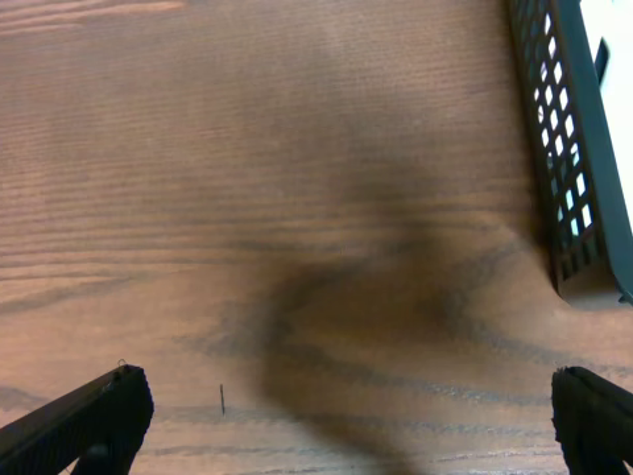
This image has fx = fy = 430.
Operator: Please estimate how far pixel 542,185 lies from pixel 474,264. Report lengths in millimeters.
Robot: Around 51 millimeters, point to point.
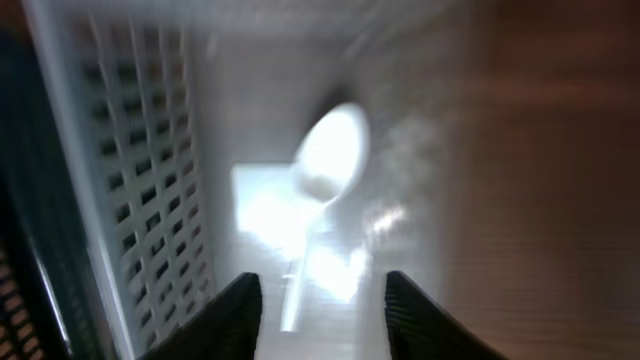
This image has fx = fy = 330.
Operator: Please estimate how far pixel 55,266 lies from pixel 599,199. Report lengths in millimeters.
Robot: Around 367 millimeters, point to point.
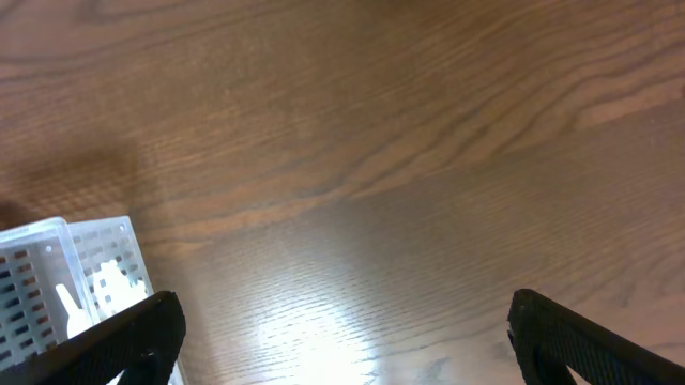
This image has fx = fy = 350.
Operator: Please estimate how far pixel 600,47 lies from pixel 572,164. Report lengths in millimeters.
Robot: Around 109 millimeters, point to point.
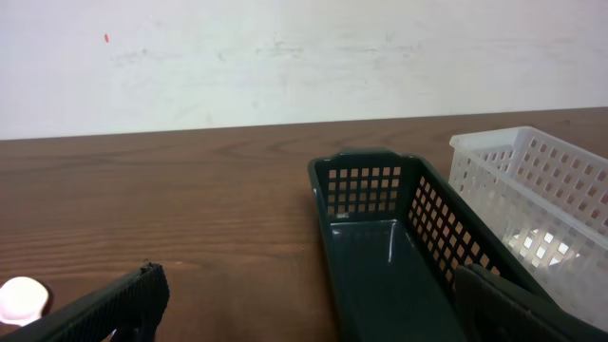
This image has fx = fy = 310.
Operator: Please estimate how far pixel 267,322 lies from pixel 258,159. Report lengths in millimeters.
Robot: Around 279 millimeters, point to point.
